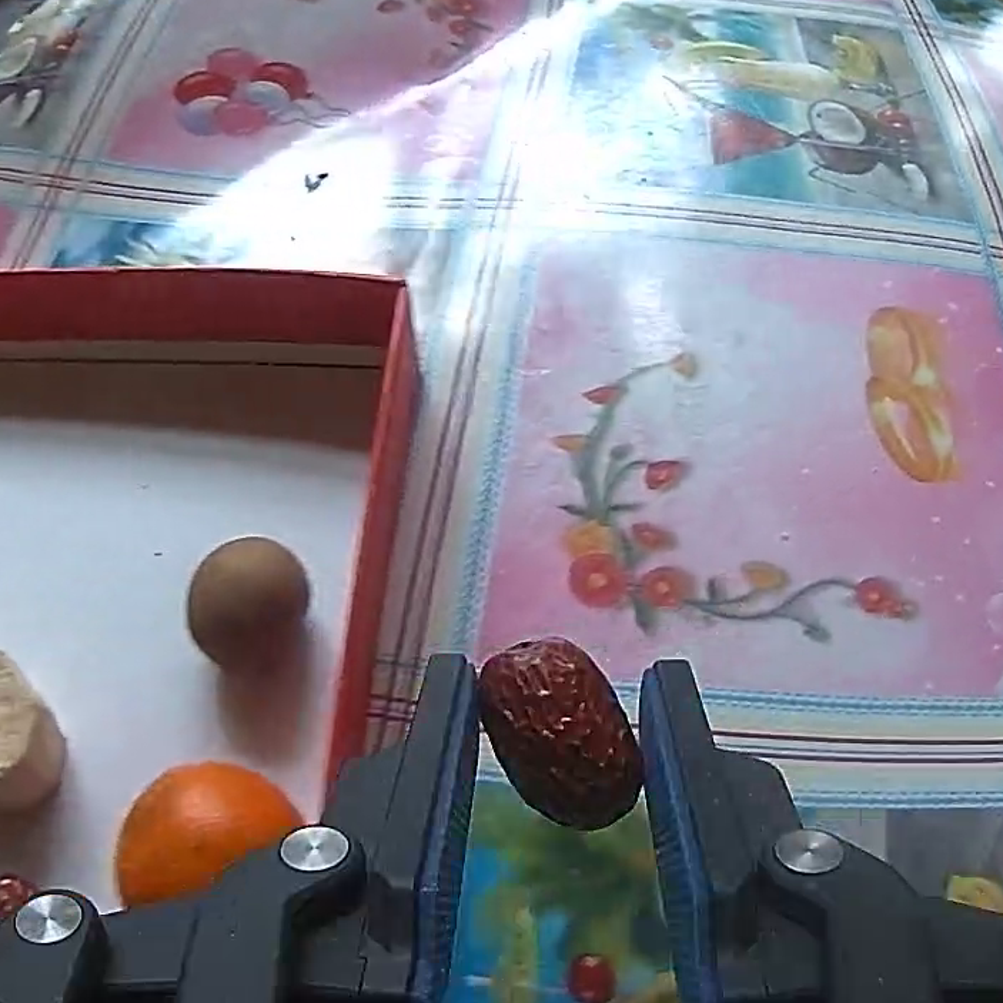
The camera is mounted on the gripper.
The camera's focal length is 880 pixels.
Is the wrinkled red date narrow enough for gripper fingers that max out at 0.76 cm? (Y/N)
N
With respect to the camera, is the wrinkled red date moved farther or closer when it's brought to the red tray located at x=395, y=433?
farther
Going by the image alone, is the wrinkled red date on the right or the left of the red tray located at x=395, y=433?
right
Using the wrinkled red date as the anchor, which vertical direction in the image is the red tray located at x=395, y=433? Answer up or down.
up
